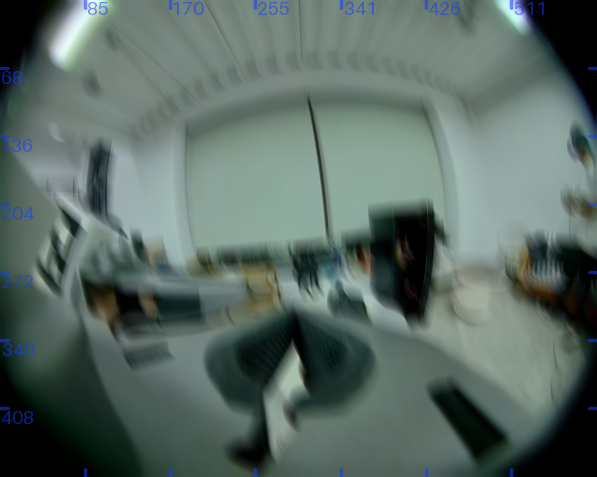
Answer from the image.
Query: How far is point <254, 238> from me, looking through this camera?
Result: 1.56 m
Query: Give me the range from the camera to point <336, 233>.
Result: 1.50 m
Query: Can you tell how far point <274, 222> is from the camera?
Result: 1.52 m
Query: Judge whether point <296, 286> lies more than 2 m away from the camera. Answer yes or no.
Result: no
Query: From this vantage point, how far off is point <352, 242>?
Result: 1.83 m
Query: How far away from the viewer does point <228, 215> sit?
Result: 1.55 m
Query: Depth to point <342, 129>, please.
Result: 1.36 m
